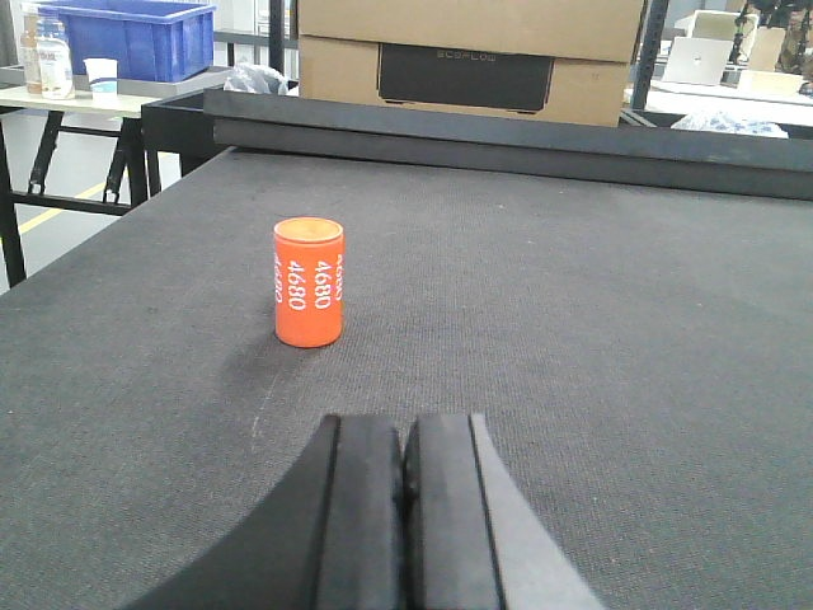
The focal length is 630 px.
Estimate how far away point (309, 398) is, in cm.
37.6
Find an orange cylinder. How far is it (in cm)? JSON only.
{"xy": [310, 282], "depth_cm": 40.8}
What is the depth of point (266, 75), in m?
1.395
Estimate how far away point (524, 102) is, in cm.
89.8
